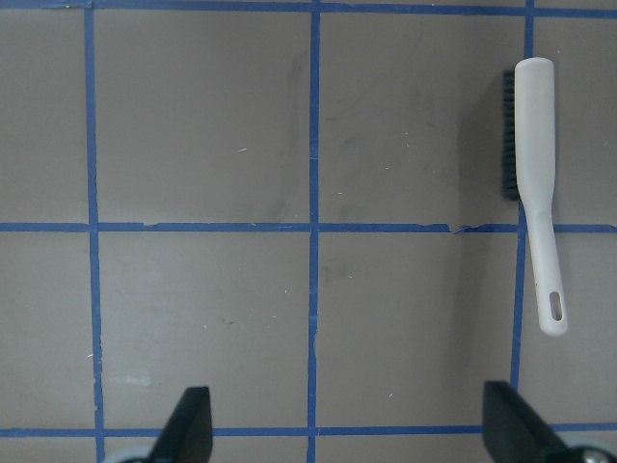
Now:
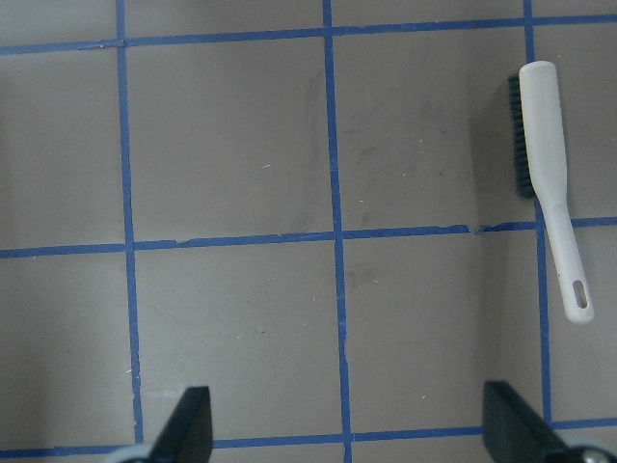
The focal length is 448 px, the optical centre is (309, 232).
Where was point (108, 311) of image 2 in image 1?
[69, 293]
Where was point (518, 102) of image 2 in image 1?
[511, 99]
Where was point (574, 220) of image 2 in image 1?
[557, 226]
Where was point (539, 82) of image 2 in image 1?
[535, 80]
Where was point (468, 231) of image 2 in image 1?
[448, 230]
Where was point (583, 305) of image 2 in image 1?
[558, 317]
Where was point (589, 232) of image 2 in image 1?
[571, 239]
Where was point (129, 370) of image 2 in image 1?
[91, 355]
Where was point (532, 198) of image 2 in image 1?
[517, 200]
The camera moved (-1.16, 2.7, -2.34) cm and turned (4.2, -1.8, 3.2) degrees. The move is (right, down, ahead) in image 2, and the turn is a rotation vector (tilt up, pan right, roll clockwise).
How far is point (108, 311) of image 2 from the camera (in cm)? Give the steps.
Match in image 1: (69, 293)
Lens distortion: small
With the camera's turn undone = (69, 293) rotated by (-4.2, 1.8, -3.2) degrees = (88, 339)
Shift in y = 339 - 311 = 28 px
Pixels from centre = 339 - 232 = 107 px
Depth = (focal length * move down - pixels from centre * move ahead) / shift = (448 * 2.7 - 107 * (-2.34)) / 28 = (1209.6 - (-250.38)) / 28 = 1459.98 / 28 = 52.1 cm
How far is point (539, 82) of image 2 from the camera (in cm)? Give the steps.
Match in image 1: (535, 80)
Lens distortion: small
With the camera's turn undone = (535, 80) rotated by (-4.2, 1.8, -3.2) degrees = (540, 101)
Shift in y = 101 - 82 = 19 px
Pixels from centre = 101 - 232 = -131 px
Depth = (focal length * move down - pixels from centre * move ahead) / shift = (448 * 2.7 - (-131) * (-2.34)) / 19 = (1209.6 - 306.54) / 19 = 903.06 / 19 = 47.5 cm
